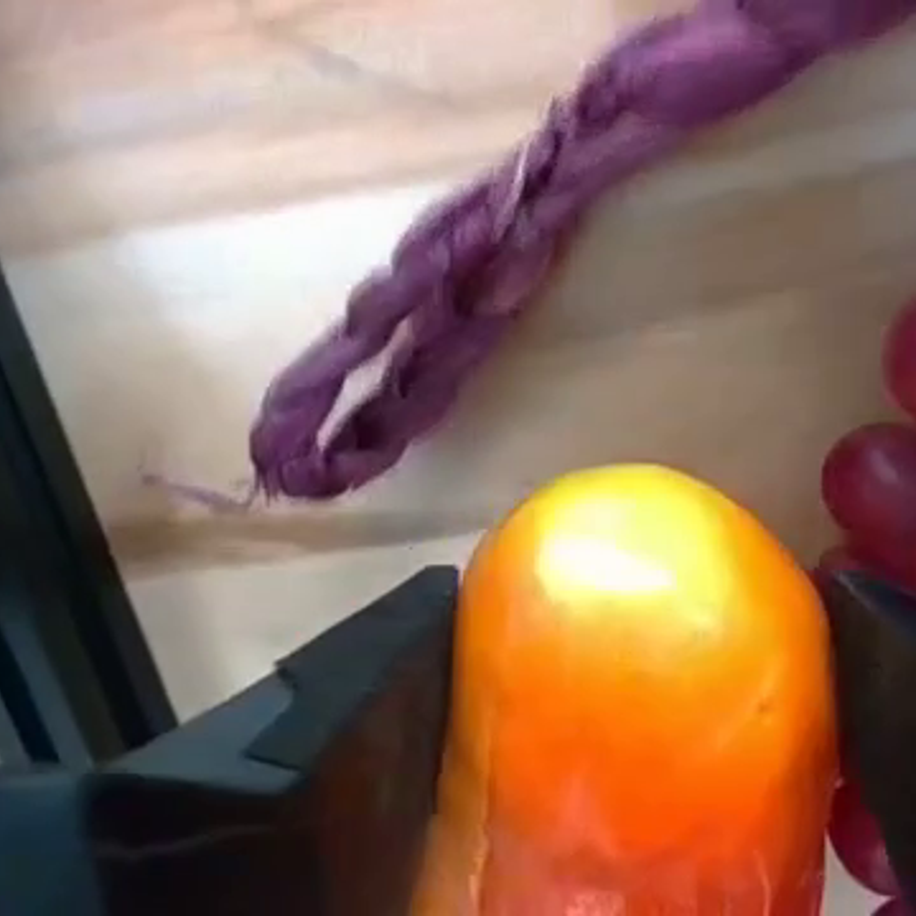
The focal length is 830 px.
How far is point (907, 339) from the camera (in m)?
0.10
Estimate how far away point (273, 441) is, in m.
0.12
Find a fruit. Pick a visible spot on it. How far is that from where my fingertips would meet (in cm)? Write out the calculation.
Where the fingertips would meet: pixel (656, 608), depth ≈ 11.0 cm
Fruit: pixel (639, 739), depth ≈ 8.6 cm
Ahead = object depth - fingertip depth = 8.6 - 11.0 = -2.4 cm
Right of the fingertips ≈ -0.4 cm
Down from the fingertips ≈ 1.0 cm
Straight-line distance = √(ahead² + right² + down²) = √((-2.4)² + (-0.4)² + 1.0²) = 2.6 cm
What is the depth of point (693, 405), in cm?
12.8
